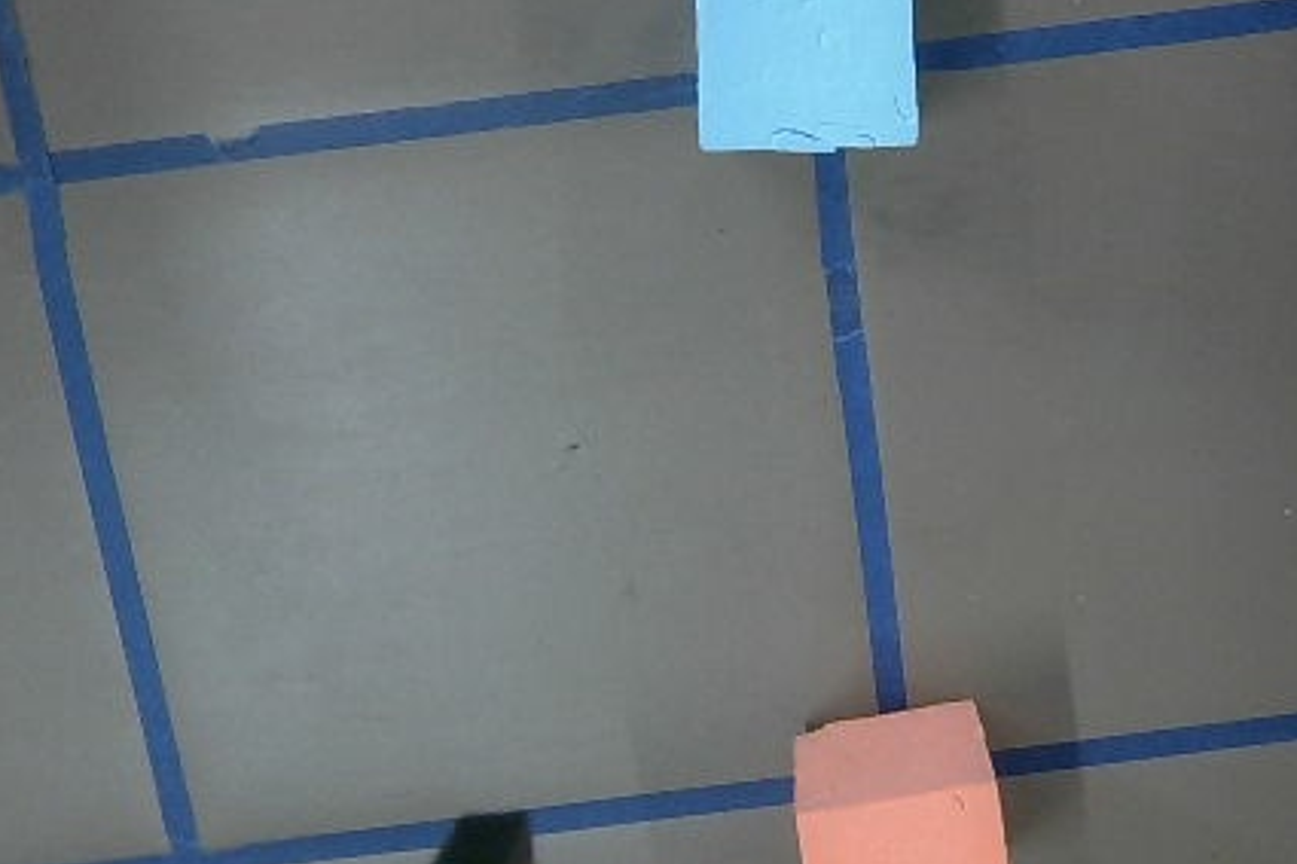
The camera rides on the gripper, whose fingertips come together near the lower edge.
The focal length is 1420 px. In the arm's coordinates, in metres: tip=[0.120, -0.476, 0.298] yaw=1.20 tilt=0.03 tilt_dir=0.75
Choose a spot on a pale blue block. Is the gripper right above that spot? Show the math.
Pale blue block: at (801, 4)
Spot straight below the gripper: (868, 391)
Offset right in the picture ≈ -0.017 m
Offset up in the picture ≈ 0.117 m
Picture right, in the arm's axes = (cos(yaw), sin(yaw)) = (cos(1.20), sin(1.20)) = (0.362, 0.932)
Picture up, in the arm's axes = (-sin(yaw), cos(yaw)) = (-0.932, 0.362)
Move = offset right × picture right + offset up × picture up = -0.017 × (0.362, 0.932) + 0.117 × (-0.932, 0.362) = (-0.115, 0.027) m
New position = tip + move = (0.120, -0.476) + (-0.115, 0.027) = (0.005, -0.449) m
Distance to move = √((-0.115)² + 0.027²) = 0.118 m
Lined up (within 0.02 m)? 0.118 ≥ 0.02, so no
